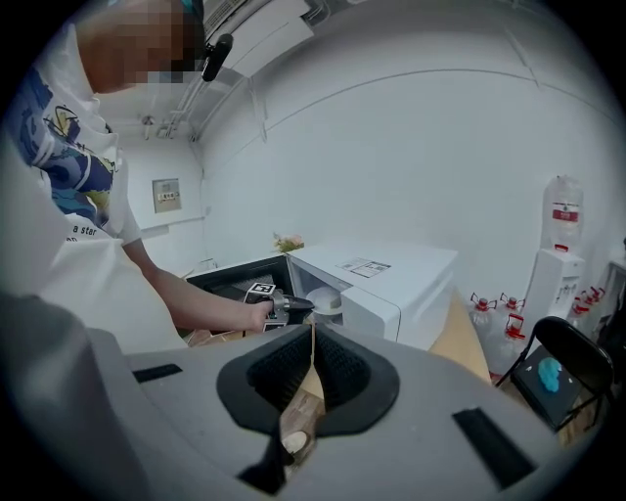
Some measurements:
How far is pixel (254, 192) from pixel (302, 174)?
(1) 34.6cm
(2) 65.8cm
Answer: (2) 65.8cm
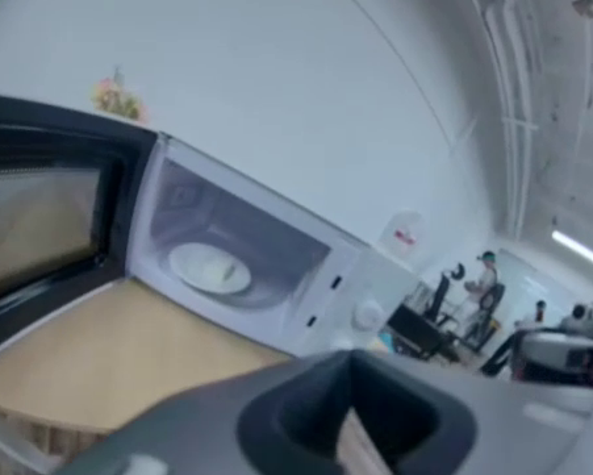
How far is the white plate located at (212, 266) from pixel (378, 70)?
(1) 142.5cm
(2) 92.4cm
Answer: (1) 142.5cm
